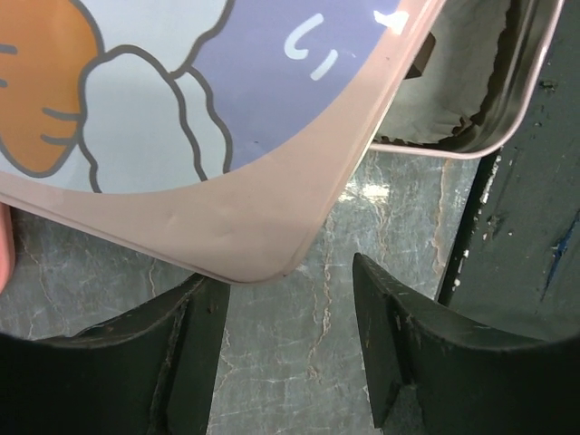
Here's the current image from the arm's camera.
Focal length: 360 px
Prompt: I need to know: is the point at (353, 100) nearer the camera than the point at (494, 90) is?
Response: Yep

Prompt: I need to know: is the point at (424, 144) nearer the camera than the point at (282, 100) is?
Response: Nope

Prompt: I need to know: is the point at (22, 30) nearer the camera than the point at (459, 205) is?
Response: Yep

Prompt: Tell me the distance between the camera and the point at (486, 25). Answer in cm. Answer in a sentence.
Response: Measured from the camera, the point at (486, 25) is 13.2 cm away.

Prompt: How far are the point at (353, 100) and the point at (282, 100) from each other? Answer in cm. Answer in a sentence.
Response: The 3D distance between the point at (353, 100) and the point at (282, 100) comes to 1.9 cm.

